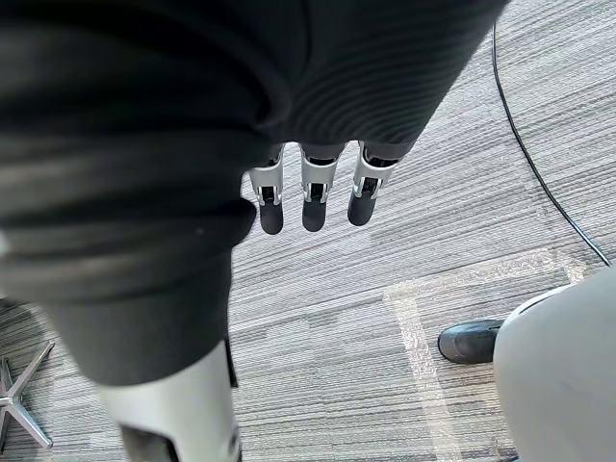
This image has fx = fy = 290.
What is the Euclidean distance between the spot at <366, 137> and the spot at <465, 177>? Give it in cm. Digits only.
54.1

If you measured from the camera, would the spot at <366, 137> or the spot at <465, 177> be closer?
spot at <366, 137>

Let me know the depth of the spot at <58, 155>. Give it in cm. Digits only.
3.8

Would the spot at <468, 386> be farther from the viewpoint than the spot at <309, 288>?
nope

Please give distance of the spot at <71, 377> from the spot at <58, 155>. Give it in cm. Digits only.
128.8

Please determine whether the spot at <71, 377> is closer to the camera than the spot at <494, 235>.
nope

